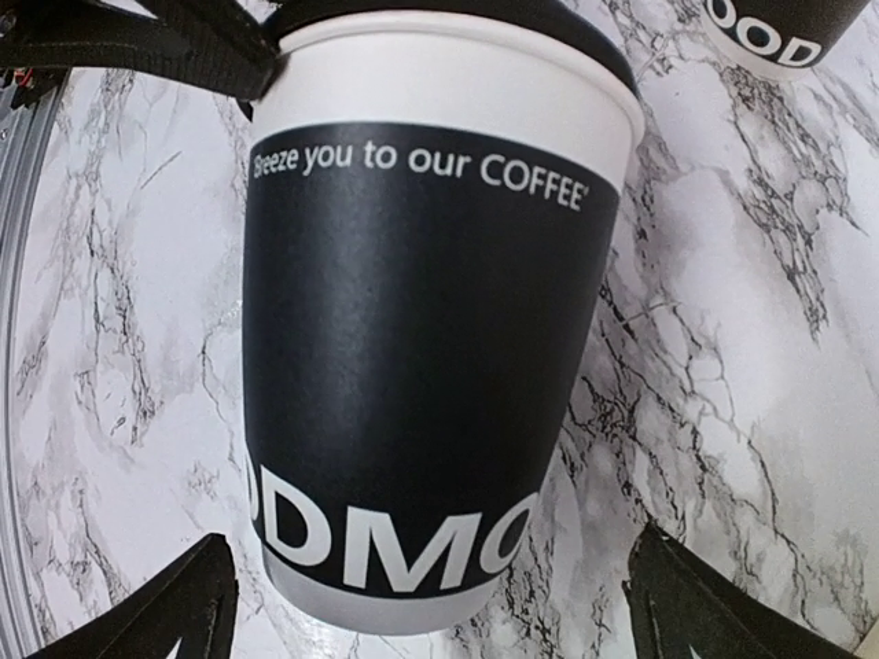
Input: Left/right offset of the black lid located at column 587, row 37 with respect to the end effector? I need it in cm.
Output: Right by 2.4 cm.
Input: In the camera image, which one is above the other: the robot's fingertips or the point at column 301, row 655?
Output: The robot's fingertips.
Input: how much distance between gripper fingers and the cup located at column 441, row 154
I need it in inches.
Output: 3.2 in.
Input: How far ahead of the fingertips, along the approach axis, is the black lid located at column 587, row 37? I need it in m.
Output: 0.014 m.
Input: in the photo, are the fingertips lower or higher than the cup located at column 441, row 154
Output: Lower.
